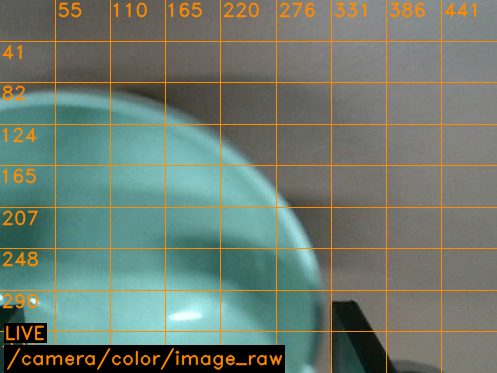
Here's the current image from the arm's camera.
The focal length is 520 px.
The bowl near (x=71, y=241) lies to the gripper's left.
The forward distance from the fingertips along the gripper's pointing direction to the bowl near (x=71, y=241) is 3 centimeters.
